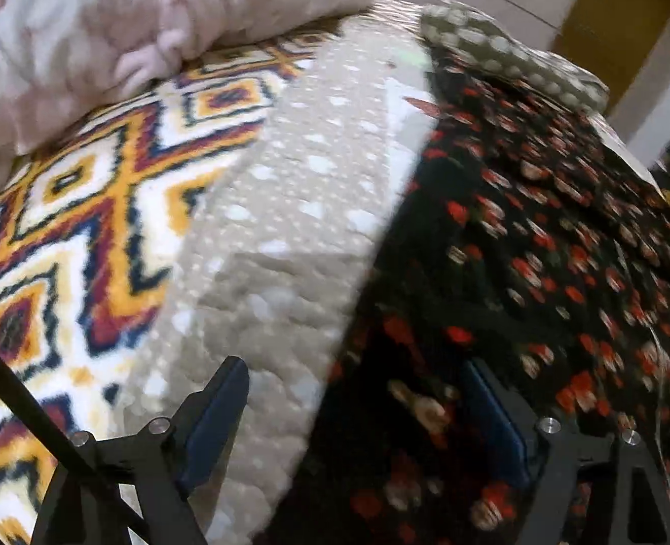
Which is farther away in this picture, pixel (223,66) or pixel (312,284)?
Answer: Of pixel (223,66) and pixel (312,284), the one sitting further away is pixel (223,66).
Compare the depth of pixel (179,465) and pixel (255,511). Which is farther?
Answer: From the camera's viewpoint, the farther of pixel (179,465) and pixel (255,511) is pixel (255,511).
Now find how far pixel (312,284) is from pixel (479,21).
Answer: The estimated distance from pixel (312,284) to pixel (479,21) is 20.0 in.
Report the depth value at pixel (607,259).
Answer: From where the picture was taken, pixel (607,259) is about 7.8 in away.
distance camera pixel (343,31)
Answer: Measured from the camera, pixel (343,31) is 15.2 in away.
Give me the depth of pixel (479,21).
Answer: The distance from the camera to pixel (479,21) comes out to 13.2 in.
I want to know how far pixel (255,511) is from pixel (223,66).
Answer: Pixel (255,511) and pixel (223,66) are 14.7 in apart.
